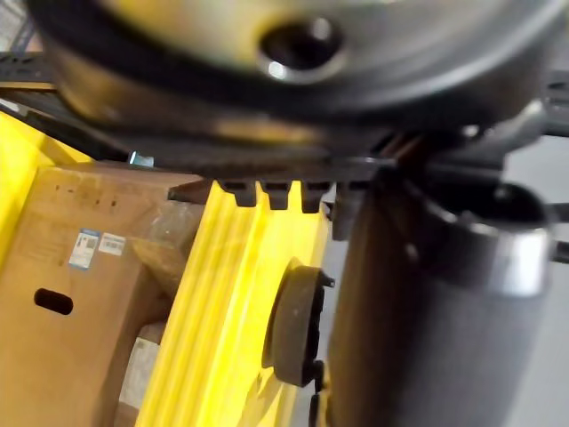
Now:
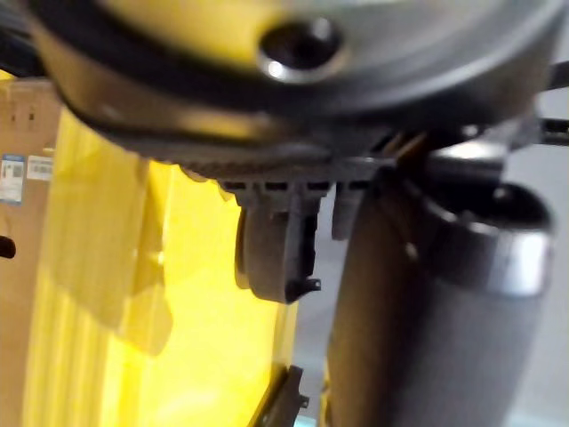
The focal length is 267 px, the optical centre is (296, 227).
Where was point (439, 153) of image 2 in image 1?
moved
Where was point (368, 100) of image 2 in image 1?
on the gripper
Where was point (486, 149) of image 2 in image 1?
moved
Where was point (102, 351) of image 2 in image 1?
[195, 404]
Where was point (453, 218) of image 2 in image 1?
on the gripper
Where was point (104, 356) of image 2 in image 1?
[195, 407]
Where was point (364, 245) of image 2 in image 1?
on the gripper
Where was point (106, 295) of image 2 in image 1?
[205, 367]
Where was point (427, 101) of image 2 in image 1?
on the gripper
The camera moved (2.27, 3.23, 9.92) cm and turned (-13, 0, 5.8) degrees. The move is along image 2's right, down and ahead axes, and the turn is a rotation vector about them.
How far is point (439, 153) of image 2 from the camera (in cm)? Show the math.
Match in image 1: it moved, so can't triangulate
Estimated depth ≈ 5.2 cm
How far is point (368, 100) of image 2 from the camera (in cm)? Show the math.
Match in image 1: it moves with the camera, so can't triangulate
Estimated depth ≈ 4.5 cm
